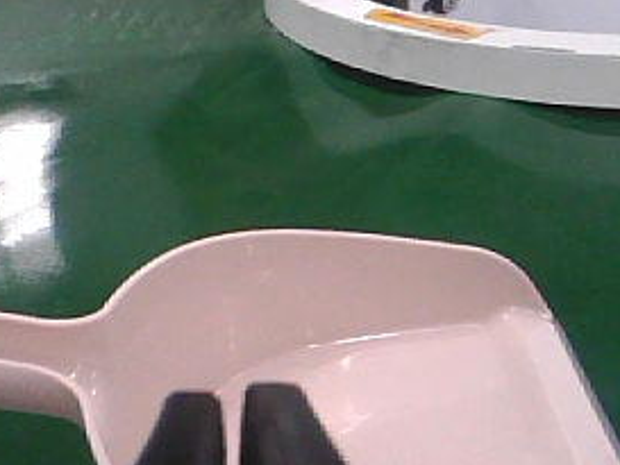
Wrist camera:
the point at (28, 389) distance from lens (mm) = 314
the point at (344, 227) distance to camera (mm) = 538
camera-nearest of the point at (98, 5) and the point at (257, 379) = point at (257, 379)
